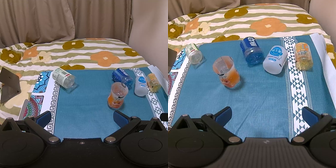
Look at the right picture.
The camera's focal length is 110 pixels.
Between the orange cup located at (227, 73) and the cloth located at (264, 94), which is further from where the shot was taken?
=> The cloth is deeper.
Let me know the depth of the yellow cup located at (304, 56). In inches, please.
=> Roughly 12.4 inches from the viewpoint.
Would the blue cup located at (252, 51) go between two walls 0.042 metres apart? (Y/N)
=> N.
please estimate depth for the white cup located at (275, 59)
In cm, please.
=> About 30.5 centimetres from the camera.
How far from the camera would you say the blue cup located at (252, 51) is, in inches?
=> 12.9 inches or so.
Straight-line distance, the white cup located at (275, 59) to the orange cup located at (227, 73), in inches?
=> Looks like 5.4 inches.
